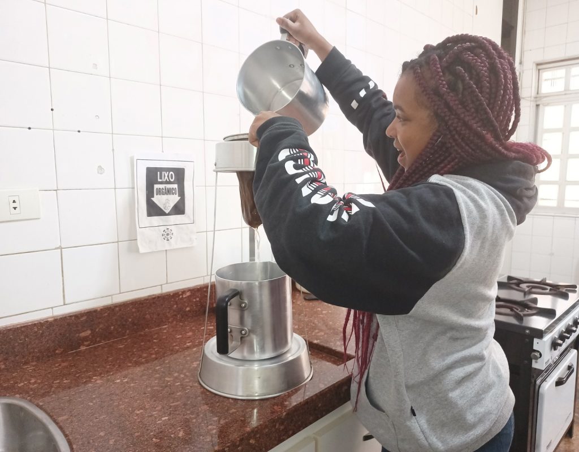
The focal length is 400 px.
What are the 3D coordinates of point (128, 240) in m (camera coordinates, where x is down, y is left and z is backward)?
(0.04, 0.43, -1.06)

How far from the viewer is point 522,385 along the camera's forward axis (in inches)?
50.5

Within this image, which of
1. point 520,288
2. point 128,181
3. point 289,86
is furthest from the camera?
point 520,288

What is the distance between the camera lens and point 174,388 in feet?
2.58

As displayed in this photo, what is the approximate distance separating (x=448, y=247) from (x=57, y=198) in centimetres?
87

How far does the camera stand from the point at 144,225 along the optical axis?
107cm

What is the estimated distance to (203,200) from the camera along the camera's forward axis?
1.20 meters

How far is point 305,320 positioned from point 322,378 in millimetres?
331

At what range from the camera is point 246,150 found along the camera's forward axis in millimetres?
746

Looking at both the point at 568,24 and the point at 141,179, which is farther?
the point at 568,24

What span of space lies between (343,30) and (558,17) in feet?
7.21

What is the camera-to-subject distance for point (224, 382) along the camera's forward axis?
0.76m

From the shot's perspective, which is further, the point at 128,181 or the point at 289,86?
the point at 128,181

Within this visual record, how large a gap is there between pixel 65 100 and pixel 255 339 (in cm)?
71

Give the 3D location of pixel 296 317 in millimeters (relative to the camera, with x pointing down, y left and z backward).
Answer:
(274, -19, -1180)

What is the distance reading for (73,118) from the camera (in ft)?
3.10

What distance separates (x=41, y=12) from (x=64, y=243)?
1.72ft

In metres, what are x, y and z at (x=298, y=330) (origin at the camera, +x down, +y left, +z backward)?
(0.28, -0.03, -1.07)

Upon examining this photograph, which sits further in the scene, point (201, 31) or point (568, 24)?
point (568, 24)

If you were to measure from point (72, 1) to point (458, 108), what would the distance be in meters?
0.90

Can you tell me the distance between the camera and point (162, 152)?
3.62ft

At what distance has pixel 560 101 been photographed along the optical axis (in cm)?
301

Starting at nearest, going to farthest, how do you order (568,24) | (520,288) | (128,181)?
(128,181), (520,288), (568,24)
